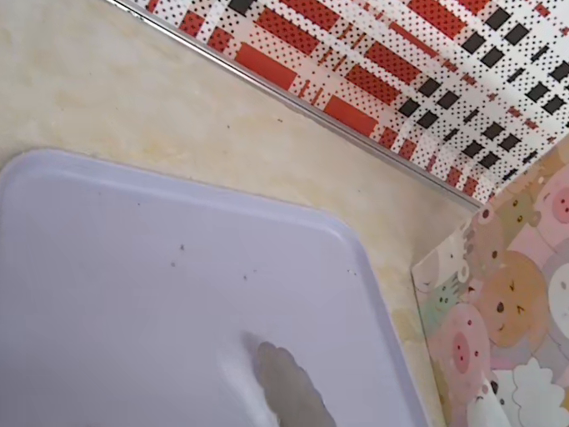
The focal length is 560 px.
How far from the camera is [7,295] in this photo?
285mm

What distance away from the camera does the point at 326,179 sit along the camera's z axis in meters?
0.508

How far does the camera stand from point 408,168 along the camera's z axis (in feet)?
2.189

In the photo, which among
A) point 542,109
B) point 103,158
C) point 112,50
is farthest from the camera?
point 542,109

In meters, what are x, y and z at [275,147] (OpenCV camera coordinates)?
(-0.005, -0.056, 0.488)

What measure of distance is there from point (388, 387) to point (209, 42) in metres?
0.351

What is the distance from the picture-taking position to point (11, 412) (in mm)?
259

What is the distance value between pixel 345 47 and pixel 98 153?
302 mm

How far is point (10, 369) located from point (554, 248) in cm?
31.9

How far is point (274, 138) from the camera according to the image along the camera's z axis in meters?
0.497

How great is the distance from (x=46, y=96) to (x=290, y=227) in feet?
0.620

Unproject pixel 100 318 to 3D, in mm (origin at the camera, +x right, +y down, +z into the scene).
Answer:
(-94, 49, 306)

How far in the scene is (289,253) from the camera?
41.8 cm

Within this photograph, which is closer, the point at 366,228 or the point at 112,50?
the point at 112,50

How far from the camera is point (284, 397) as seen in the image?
0.344m

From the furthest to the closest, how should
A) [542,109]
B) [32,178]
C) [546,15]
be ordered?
[542,109] → [546,15] → [32,178]

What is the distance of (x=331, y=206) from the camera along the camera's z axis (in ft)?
1.600

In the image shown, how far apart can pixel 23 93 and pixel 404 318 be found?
1.042ft

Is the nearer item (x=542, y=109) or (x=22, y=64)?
(x=22, y=64)

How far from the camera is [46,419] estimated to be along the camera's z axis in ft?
0.866

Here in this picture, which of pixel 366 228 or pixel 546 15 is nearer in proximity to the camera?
pixel 366 228

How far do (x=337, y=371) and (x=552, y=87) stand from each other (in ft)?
1.399

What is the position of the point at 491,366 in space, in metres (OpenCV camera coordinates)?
(0.145, 0.097, 0.384)
